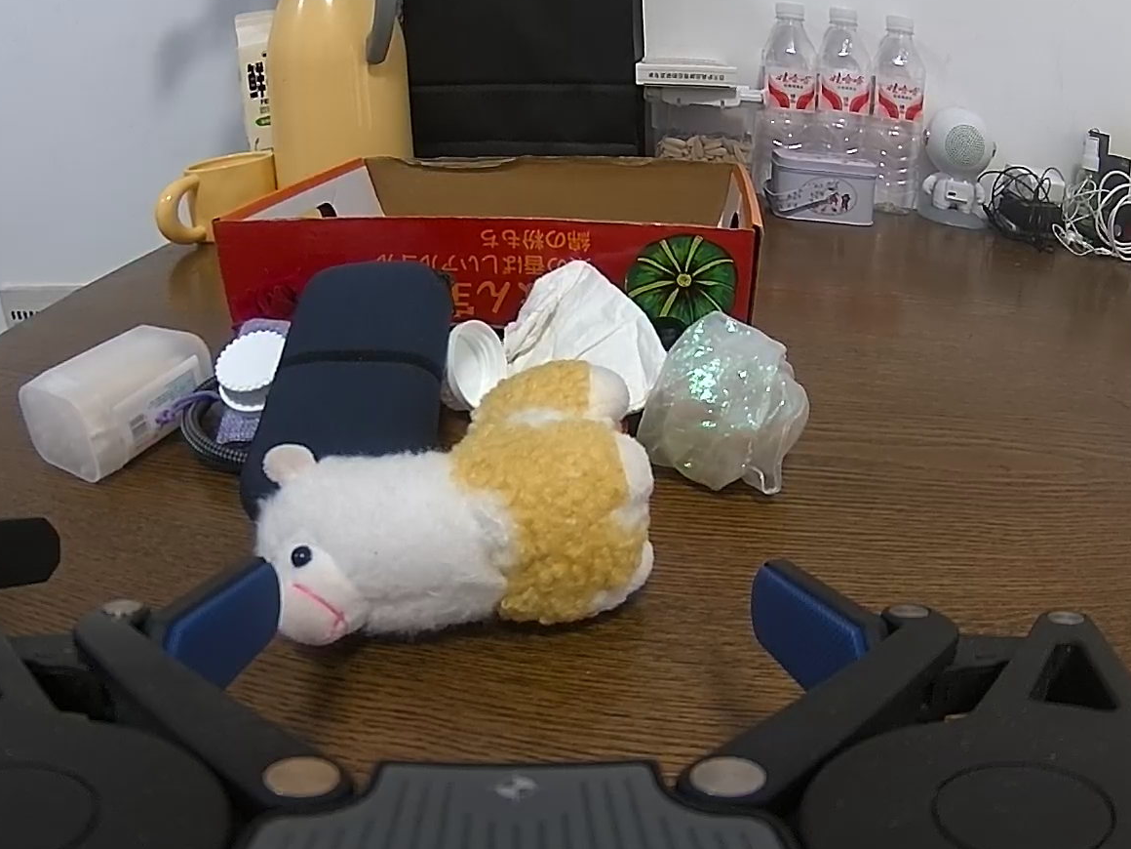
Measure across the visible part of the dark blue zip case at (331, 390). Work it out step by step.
Real size ≈ 7.0 cm
Edge pixels: (271, 384), (441, 402)
Size in the image = sqrt((441 - 271)^2 + (402 - 384)^2) = 171 px
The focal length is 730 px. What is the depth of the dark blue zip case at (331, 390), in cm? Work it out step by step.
Depth = focal length * real size / size in the image = 730 * 7.0 / 171 = 29.9 cm
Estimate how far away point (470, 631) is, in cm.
21.4
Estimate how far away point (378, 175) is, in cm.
62.2
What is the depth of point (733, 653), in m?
0.20
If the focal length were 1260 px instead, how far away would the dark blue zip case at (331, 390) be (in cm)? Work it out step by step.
Depth = focal length * real size / size in the image = 1260 * 7.0 / 171 = 51.6 cm
